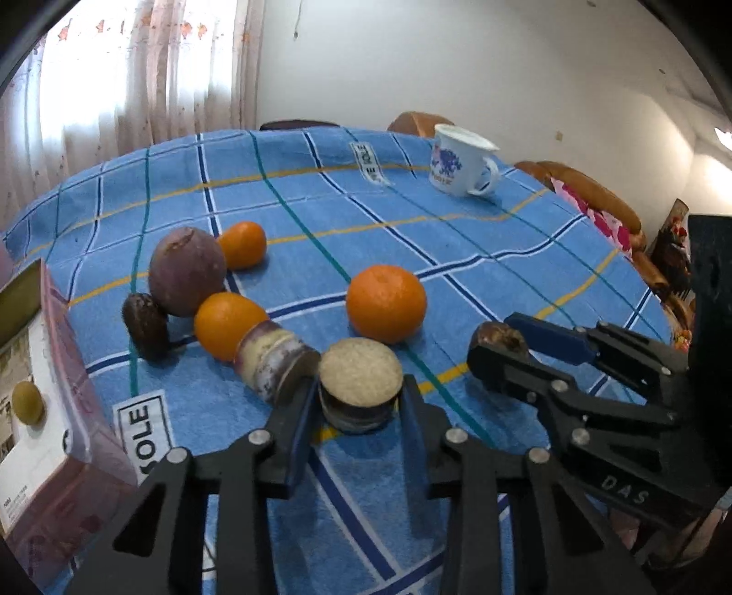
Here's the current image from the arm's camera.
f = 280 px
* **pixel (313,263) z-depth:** 20.8 cm
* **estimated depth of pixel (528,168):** 191.1 cm
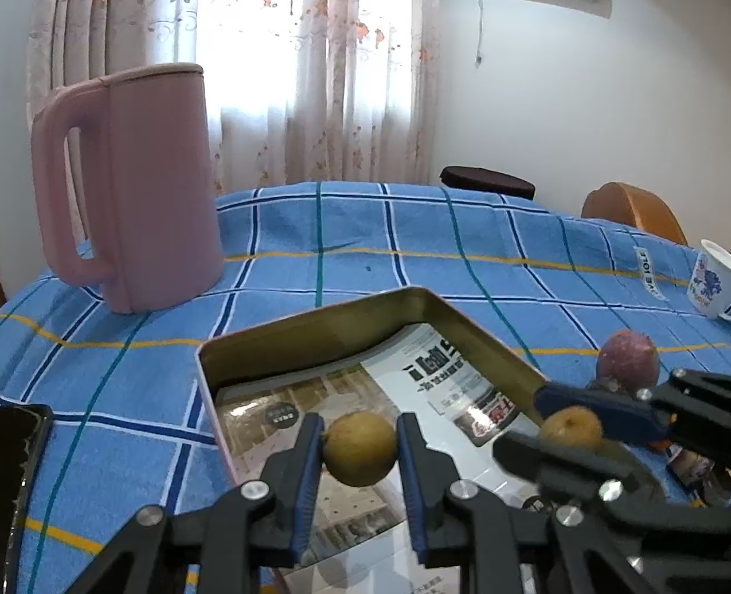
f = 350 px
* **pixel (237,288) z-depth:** 30.8 cm
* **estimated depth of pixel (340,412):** 19.0 cm
